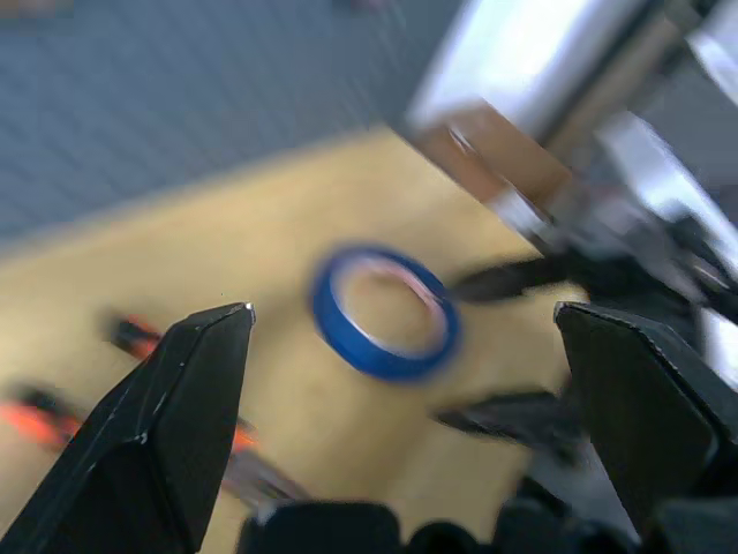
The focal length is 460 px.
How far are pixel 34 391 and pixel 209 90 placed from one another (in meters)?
0.174

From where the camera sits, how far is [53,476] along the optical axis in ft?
0.186

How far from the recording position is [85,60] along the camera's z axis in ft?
0.617

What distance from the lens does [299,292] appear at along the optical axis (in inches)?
11.81

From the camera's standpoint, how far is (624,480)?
0.261 ft

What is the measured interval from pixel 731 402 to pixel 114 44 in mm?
237

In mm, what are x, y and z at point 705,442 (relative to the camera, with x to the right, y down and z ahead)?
(47, 23, 62)

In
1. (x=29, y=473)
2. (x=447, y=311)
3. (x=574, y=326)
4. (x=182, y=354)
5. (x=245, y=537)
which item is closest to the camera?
(x=245, y=537)

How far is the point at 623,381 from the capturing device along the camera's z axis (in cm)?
8.0

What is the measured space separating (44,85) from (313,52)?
0.159 metres

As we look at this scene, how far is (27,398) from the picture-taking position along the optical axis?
197mm

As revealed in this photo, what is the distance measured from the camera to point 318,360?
27.4 cm

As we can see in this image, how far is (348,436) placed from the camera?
0.250 metres

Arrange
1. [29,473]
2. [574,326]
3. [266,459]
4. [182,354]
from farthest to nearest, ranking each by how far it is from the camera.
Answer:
1. [266,459]
2. [29,473]
3. [574,326]
4. [182,354]

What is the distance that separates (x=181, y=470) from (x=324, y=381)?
0.201m

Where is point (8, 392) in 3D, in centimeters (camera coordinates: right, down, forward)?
(-16.0, 5.0, 19.9)

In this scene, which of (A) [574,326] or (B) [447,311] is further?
(B) [447,311]

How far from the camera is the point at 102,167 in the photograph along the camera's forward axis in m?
0.232

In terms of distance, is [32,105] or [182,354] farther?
[32,105]

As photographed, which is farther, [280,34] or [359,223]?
[359,223]

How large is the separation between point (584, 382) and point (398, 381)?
199 millimetres

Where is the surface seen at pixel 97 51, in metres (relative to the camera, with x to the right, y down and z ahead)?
(-0.114, -0.096, 0.189)

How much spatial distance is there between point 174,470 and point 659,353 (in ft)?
0.253
